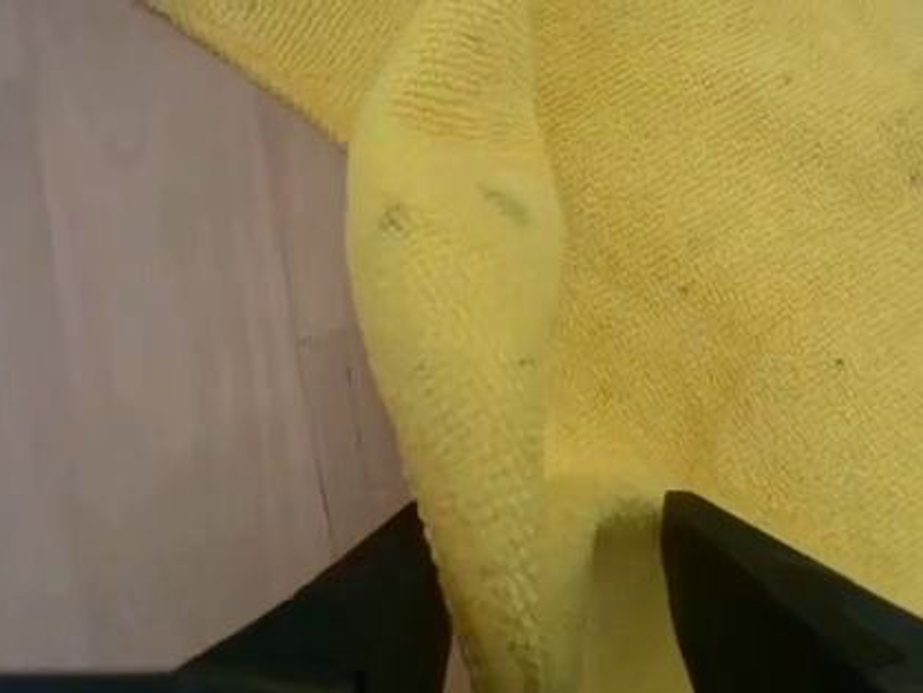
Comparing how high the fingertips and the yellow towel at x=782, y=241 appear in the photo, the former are lower.
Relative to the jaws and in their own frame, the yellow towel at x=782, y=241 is 51 mm to the right, 33 mm up and 65 mm forward.
